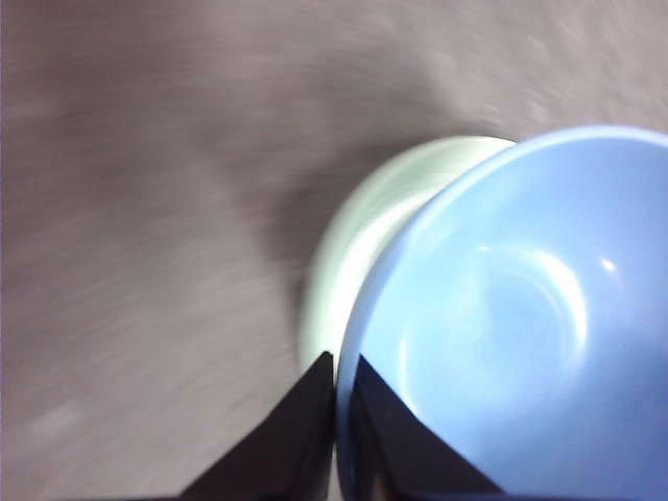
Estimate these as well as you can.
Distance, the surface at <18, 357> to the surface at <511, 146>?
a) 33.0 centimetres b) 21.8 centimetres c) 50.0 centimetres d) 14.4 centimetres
b)
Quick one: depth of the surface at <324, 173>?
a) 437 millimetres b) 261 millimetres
b)
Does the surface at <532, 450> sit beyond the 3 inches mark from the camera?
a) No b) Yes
b)
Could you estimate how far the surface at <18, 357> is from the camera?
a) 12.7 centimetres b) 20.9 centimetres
b)
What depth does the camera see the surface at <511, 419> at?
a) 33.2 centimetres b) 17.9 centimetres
b)
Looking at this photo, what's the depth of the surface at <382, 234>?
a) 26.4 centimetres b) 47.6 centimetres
a)
